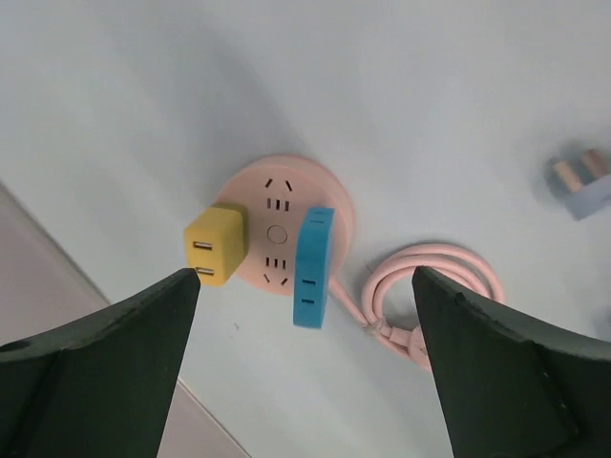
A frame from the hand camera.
The overall length of the blue flat plug seen at (311,267) works out to seven centimetres.
Width-wise, the blue flat plug seen at (311,267) comes in at two centimetres.
The distance between the camera and the pink round socket hub seen at (280,223) comes out to twenty-six centimetres.
In the real scene, the pink round socket hub seen at (280,223) and the yellow cube plug seen at (216,248) are separated by five centimetres, point to point.
